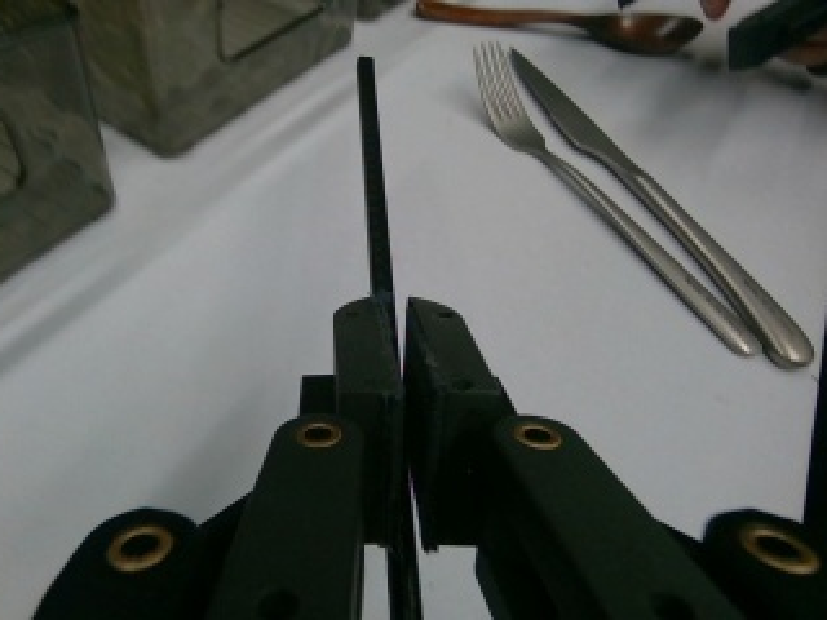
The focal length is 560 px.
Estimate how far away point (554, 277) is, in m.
0.23
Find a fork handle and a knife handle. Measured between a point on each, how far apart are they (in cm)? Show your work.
Fork handle: pixel (696, 295), depth ≈ 22.7 cm
Knife handle: pixel (789, 352), depth ≈ 21.1 cm
Offset in the image plane ≈ 3.4 cm
Depth offset = 22.7 - 21.1 = 1.6 cm
Distance = √(offset in the image plane² + depth offset²) = √(3.4² + 1.6²) = 3.8 cm
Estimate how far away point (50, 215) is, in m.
0.20
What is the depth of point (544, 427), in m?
0.07
